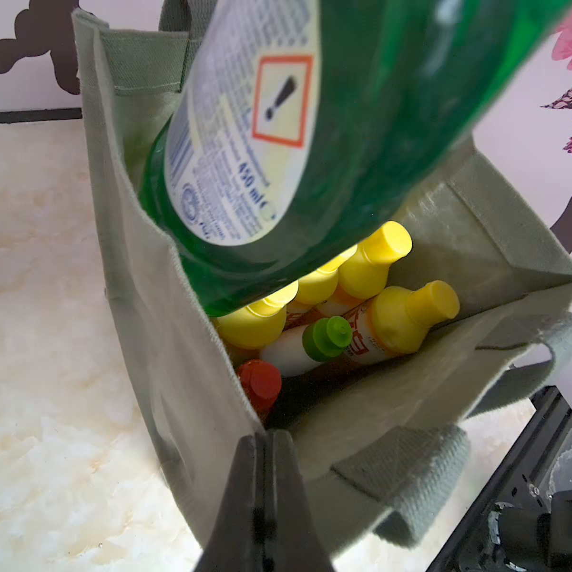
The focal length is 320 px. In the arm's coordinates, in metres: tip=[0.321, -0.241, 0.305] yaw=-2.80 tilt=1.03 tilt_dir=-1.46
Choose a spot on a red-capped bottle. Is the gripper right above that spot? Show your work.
Red-capped bottle: pixel (261, 383)
Going straight down, the gripper lands at: (159, 465)
Gap right in the picture ≈ 0.036 m
Gap up in the picture ≈ 0.040 m
Picture right, in the arm's axes = (cos(yaw), sin(yaw)) = (cos(-2.80), sin(-2.80)) = (-0.942, -0.335)
Picture up, in the arm's axes = (-sin(yaw), cos(yaw)) = (0.335, -0.942)
Move = gap right · picture right + gap up · picture up = 0.036 · (-0.942, -0.335) + 0.040 · (0.335, -0.942) = (-0.021, -0.050) m
Goal = tip + move = (0.321, -0.241) + (-0.021, -0.050) = (0.300, -0.291) m
Length of the move = √((-0.021)² + (-0.050)²) = 0.054 m
Lined up (within 0.02 m)? 0.054 ≥ 0.02, so no
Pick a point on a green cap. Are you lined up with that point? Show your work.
Green cap: pixel (325, 338)
Going straight down, the gripper lands at: (159, 465)
Gap right in the picture ≈ 0.093 m
Gap up in the picture ≈ 0.078 m
Picture right, in the arm's axes = (cos(yaw), sin(yaw)) = (cos(-2.80), sin(-2.80)) = (-0.942, -0.335)
Picture up, in the arm's axes = (-sin(yaw), cos(yaw)) = (0.335, -0.942)
Move = gap right · picture right + gap up · picture up = 0.093 · (-0.942, -0.335) + 0.078 · (0.335, -0.942) = (-0.061, -0.105) m
Goal = tip + move = (0.321, -0.241) + (-0.061, -0.105) = (0.260, -0.346) m
Length of the move = √((-0.061)² + (-0.105)²) = 0.121 m
Lined up (within 0.02 m)? 0.121 ≥ 0.02, so no
